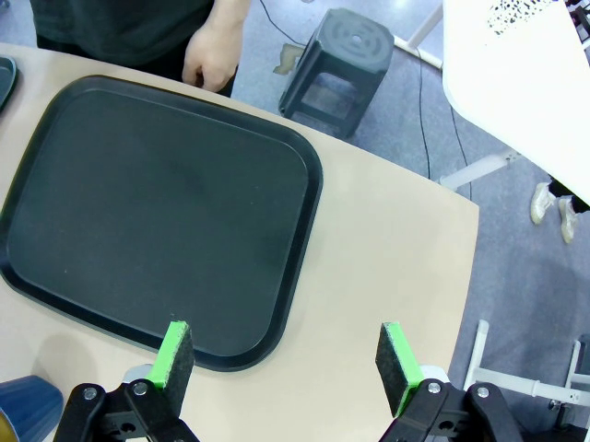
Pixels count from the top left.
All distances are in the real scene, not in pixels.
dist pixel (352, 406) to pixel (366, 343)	0.077 m
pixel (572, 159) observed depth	0.522 m
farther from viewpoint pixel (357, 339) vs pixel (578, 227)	pixel (578, 227)
